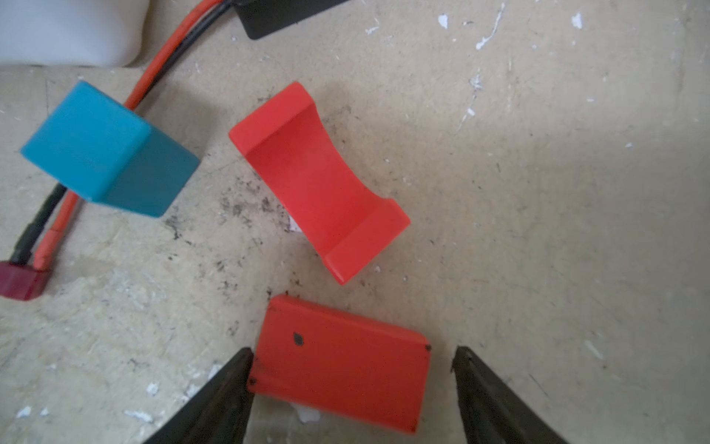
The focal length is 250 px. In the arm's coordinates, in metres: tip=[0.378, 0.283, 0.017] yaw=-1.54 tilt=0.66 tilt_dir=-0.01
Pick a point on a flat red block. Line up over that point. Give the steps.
Flat red block: pixel (342, 365)
Going straight down, the gripper lands at: (351, 362)
Gap right in the picture ≈ -0.003 m
Gap up in the picture ≈ 0.002 m
Picture right, in the arm's axes = (cos(yaw), sin(yaw)) = (cos(-1.54), sin(-1.54)) = (0.031, -1.000)
Picture up, in the arm's axes = (-sin(yaw), cos(yaw)) = (1.000, 0.031)
Move = gap right × picture right + gap up × picture up = -0.003 × (0.031, -1.000) + 0.002 × (1.000, 0.031) = (0.002, 0.003) m
Goal = tip + move = (0.378, 0.283) + (0.002, 0.003) = (0.380, 0.286) m
Distance to move = √(0.002² + 0.003²) = 0.004 m
Already lined up (within 0.02 m)? 0.004 < 0.02, so yes
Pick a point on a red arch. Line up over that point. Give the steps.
Red arch: pixel (319, 180)
Going straight down, the gripper lands at: (351, 362)
Gap right in the picture ≈ -0.012 m
Gap up in the picture ≈ 0.064 m
Picture right, in the arm's axes = (cos(yaw), sin(yaw)) = (cos(-1.54), sin(-1.54)) = (0.031, -1.000)
Picture up, in the arm's axes = (-sin(yaw), cos(yaw)) = (1.000, 0.031)
Move = gap right × picture right + gap up × picture up = -0.012 × (0.031, -1.000) + 0.064 × (1.000, 0.031) = (0.064, 0.014) m
Goal = tip + move = (0.378, 0.283) + (0.064, 0.014) = (0.442, 0.297) m
Distance to move = √(0.064² + 0.014²) = 0.066 m
Already lined up (within 0.02 m)? 0.066 ≥ 0.02, so no
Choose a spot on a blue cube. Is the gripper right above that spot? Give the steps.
Blue cube: pixel (111, 150)
Going straight down, the gripper lands at: (351, 362)
Gap right in the picture ≈ -0.078 m
Gap up in the picture ≈ 0.068 m
Picture right, in the arm's axes = (cos(yaw), sin(yaw)) = (cos(-1.54), sin(-1.54)) = (0.031, -1.000)
Picture up, in the arm's axes = (-sin(yaw), cos(yaw)) = (1.000, 0.031)
Move = gap right × picture right + gap up × picture up = -0.078 × (0.031, -1.000) + 0.068 × (1.000, 0.031) = (0.066, 0.080) m
Goal = tip + move = (0.378, 0.283) + (0.066, 0.080) = (0.444, 0.363) m
Distance to move = √(0.066² + 0.080²) = 0.104 m
Lined up (within 0.02 m)? 0.104 ≥ 0.02, so no
